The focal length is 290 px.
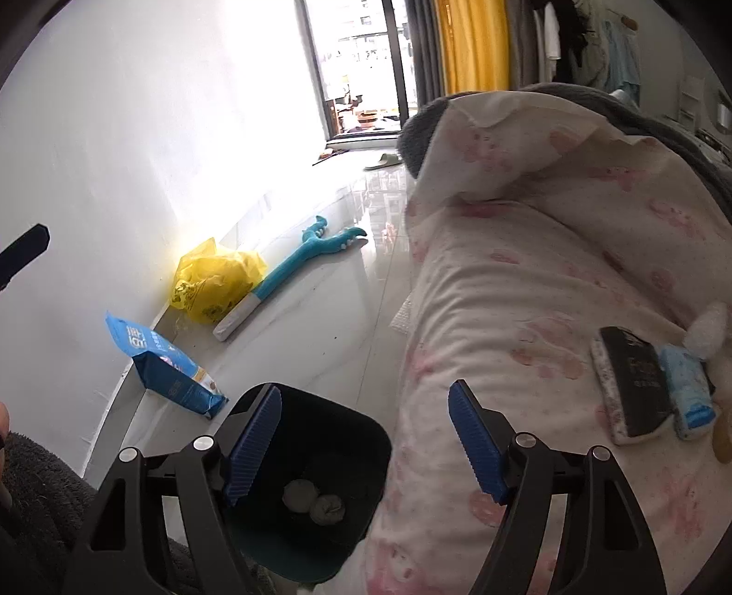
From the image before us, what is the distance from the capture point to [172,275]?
83.5 cm

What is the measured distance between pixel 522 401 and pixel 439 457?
2.21 inches

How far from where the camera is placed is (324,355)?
72.0cm

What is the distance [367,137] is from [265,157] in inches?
39.14

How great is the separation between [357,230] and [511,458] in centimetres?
103.5

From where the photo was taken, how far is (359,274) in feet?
3.032

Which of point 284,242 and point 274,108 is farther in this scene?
point 274,108

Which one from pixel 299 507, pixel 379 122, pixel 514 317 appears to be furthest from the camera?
pixel 379 122

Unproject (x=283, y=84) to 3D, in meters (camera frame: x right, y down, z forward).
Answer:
(-0.502, -1.312, 1.333)

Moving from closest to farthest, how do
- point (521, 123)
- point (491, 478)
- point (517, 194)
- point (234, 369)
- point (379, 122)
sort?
point (491, 478) < point (521, 123) < point (517, 194) < point (234, 369) < point (379, 122)

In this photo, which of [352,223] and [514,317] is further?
[352,223]

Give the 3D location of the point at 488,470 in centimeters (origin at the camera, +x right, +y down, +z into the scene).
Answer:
(3.8, 5.2, 6.9)

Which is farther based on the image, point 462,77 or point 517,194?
point 462,77

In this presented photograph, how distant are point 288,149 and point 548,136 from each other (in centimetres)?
166.2

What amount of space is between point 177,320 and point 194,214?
40.5cm

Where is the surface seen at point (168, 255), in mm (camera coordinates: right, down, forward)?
(-685, -155, 809)

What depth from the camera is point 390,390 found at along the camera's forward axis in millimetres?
624

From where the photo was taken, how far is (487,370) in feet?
0.527

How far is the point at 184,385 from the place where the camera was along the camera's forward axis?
53.5 cm

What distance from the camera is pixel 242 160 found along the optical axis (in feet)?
3.731

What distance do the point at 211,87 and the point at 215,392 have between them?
3.888 ft

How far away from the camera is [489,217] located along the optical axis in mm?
280

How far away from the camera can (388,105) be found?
230.4 centimetres
